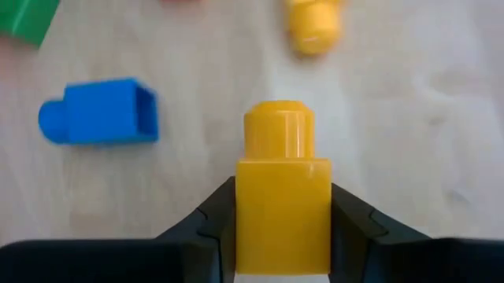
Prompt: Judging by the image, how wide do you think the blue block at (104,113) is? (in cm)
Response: I'd estimate 3.3cm.

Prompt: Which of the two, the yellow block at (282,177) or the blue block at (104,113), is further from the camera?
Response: The blue block, it's more distant.

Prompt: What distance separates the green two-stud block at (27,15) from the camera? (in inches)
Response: That's 6.2in.

